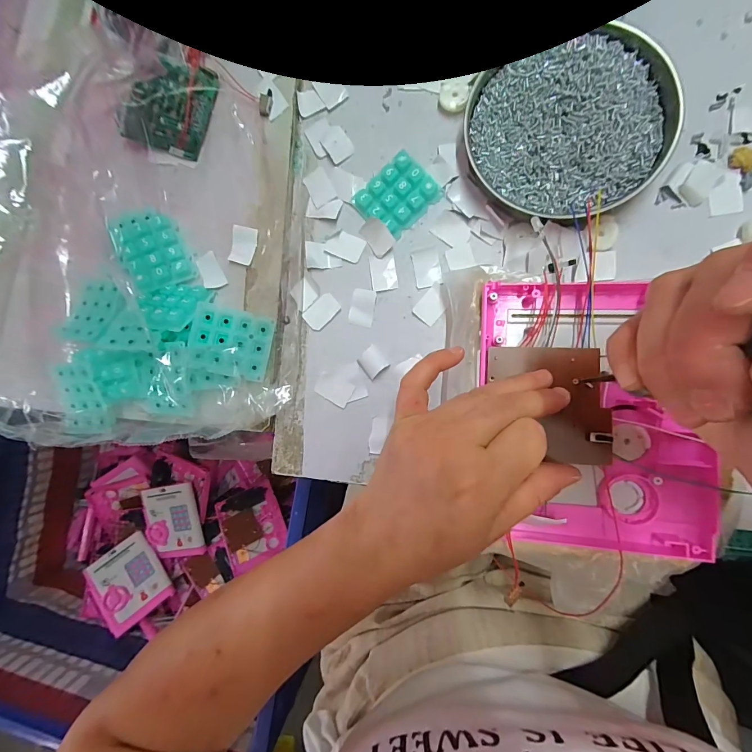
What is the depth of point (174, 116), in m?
0.29
